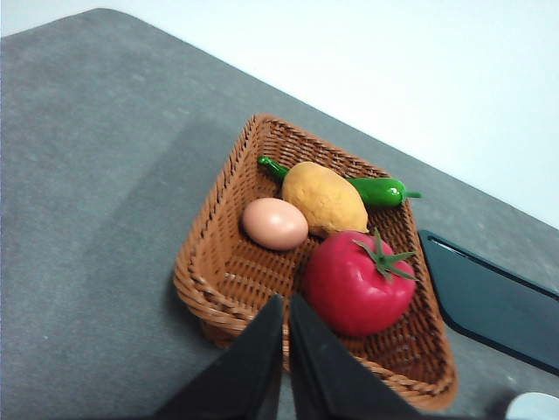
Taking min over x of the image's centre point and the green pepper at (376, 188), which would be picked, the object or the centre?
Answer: the centre
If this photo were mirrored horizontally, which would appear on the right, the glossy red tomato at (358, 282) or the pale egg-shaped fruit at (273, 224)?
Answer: the pale egg-shaped fruit
